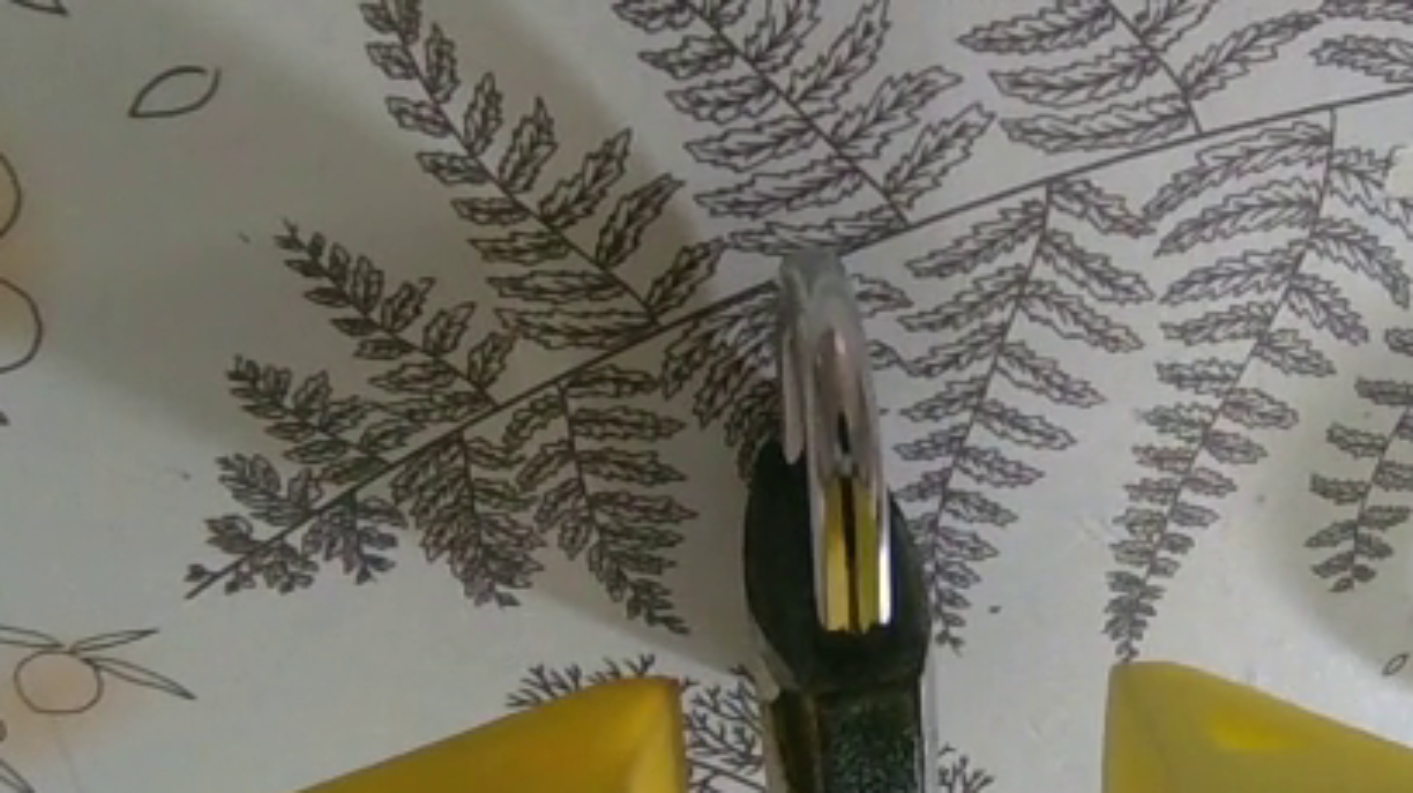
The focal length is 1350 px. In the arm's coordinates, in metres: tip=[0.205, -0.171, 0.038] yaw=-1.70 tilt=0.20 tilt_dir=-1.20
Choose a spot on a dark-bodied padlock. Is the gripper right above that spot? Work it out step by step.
Dark-bodied padlock: pixel (836, 573)
Going straight down, the gripper lands at: (885, 684)
Error right in the picture ≈ -0.003 m
Error up in the picture ≈ 0.008 m
Picture right, in the arm's axes = (cos(yaw), sin(yaw)) = (cos(-1.70), sin(-1.70)) = (-0.129, -0.992)
Picture up, in the arm's axes = (-sin(yaw), cos(yaw)) = (0.992, -0.129)
Move = error right * picture right + error up * picture up = -0.003 * (-0.129, -0.992) + 0.008 * (0.992, -0.129) = (0.008, 0.002) m
Target = tip + move = (0.205, -0.171) + (0.008, 0.002) = (0.213, -0.169) m
Distance to move = sqrt(0.008^2 + 0.002^2) = 0.008 m
Lined up (within 0.02 m)? 0.008 < 0.02, so yes
